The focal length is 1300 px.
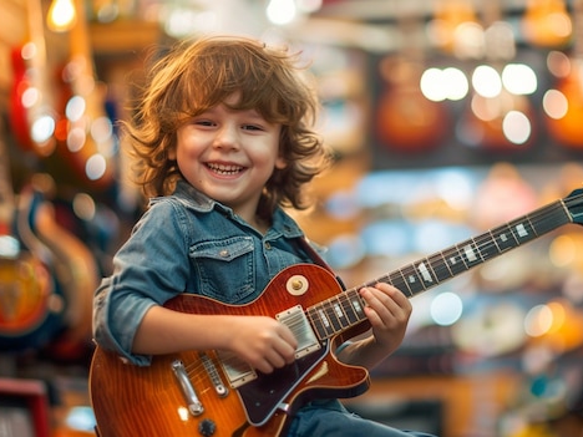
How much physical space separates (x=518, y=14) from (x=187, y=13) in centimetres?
459

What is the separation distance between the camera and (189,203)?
2.63m

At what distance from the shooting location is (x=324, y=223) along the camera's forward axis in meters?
9.86

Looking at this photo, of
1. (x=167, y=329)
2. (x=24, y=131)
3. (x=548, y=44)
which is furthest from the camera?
(x=548, y=44)

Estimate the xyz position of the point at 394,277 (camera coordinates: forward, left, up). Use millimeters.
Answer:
(2717, -215, -123)

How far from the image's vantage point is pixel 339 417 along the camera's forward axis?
2520 mm

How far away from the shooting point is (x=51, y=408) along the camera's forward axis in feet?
15.7

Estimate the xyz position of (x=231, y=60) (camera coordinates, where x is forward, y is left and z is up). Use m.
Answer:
(2.66, 0.12, 0.32)

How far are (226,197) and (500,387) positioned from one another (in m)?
6.85

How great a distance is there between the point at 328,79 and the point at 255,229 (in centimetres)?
721

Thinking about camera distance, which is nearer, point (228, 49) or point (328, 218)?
point (228, 49)

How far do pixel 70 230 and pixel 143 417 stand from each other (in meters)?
3.22

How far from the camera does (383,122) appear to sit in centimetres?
986

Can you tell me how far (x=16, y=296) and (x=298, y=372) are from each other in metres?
2.21

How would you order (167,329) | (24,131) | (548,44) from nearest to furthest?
(167,329)
(24,131)
(548,44)

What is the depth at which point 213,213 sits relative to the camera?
8.71ft

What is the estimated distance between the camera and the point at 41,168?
229 inches

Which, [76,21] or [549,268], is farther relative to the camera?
[549,268]

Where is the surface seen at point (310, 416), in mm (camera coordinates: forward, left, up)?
(2547, -38, -388)

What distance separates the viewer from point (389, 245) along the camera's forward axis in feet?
32.6

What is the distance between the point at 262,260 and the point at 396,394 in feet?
21.7

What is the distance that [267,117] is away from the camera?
8.83 ft

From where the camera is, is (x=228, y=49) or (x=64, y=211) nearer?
(x=228, y=49)
